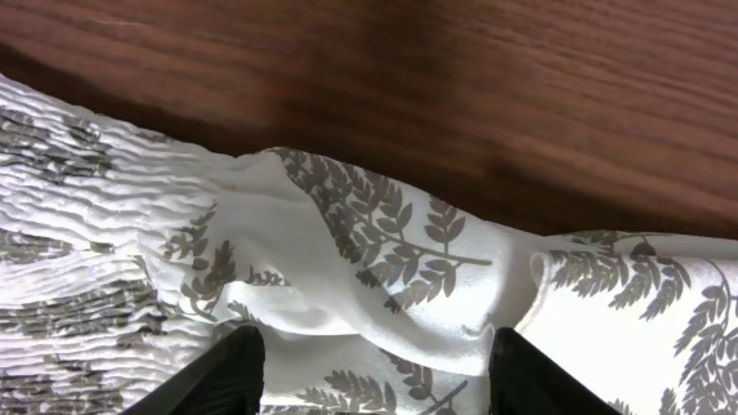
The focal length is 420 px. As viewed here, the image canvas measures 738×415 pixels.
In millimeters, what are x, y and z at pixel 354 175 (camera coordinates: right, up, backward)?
(-5, 12, -160)

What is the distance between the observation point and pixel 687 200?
0.641 feet

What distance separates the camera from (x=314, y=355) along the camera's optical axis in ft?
0.512

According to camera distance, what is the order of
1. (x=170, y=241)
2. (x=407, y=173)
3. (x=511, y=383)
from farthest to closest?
1. (x=407, y=173)
2. (x=170, y=241)
3. (x=511, y=383)

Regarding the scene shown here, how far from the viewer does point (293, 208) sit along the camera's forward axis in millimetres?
153

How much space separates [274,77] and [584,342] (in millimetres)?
160

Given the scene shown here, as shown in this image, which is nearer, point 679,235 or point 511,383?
point 511,383

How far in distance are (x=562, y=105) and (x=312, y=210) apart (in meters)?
0.121

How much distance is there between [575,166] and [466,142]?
52mm

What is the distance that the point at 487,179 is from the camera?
18.2 centimetres

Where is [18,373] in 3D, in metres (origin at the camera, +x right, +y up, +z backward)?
(-0.131, -0.062, -0.156)

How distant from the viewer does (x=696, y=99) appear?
7.65 inches

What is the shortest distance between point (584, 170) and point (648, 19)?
0.253 feet

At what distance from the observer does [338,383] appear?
0.156 m

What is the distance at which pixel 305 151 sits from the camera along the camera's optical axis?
172 mm

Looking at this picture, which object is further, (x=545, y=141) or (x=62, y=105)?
(x=545, y=141)

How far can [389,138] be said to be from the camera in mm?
176
